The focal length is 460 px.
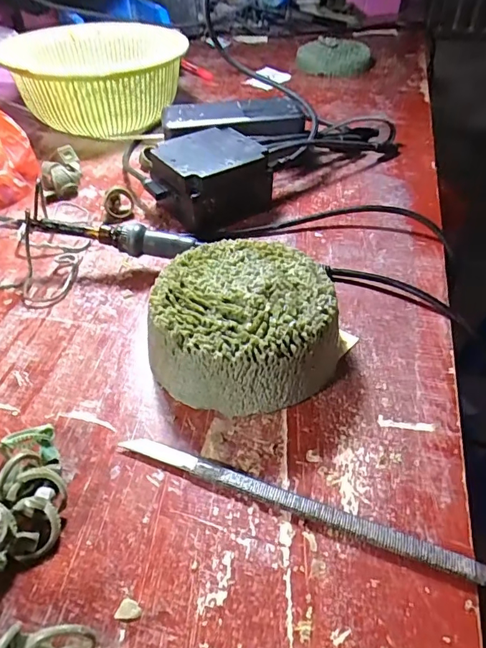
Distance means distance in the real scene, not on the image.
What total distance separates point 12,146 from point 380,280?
0.330 meters

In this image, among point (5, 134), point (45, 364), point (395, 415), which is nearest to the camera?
point (395, 415)

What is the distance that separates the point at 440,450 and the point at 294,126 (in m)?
0.313

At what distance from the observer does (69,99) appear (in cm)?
46.1

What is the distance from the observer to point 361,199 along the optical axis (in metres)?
0.405

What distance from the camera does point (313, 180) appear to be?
42.9 cm

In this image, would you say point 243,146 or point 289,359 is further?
point 243,146

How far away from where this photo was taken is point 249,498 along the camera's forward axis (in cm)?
21.1

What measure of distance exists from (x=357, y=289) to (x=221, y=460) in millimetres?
156

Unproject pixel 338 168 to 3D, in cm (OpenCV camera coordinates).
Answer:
(9.2, -15.0, 44.8)

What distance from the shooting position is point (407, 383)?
0.257 meters

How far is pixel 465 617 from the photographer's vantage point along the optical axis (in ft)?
0.575

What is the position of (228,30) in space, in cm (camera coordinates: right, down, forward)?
(-2.5, -51.0, 80.7)

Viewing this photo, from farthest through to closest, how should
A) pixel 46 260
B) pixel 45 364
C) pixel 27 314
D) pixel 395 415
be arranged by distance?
pixel 46 260 → pixel 27 314 → pixel 45 364 → pixel 395 415

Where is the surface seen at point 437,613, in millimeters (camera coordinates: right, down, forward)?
(74, 110, 177)

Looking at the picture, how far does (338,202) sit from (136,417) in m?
0.259

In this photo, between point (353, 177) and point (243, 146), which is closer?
point (243, 146)

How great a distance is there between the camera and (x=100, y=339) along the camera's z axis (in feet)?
0.944

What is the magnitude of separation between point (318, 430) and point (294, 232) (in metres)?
0.182

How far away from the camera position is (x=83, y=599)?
183 millimetres

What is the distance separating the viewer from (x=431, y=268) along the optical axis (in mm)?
331

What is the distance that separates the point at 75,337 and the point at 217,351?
4.51 inches

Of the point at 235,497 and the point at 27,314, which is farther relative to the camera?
the point at 27,314
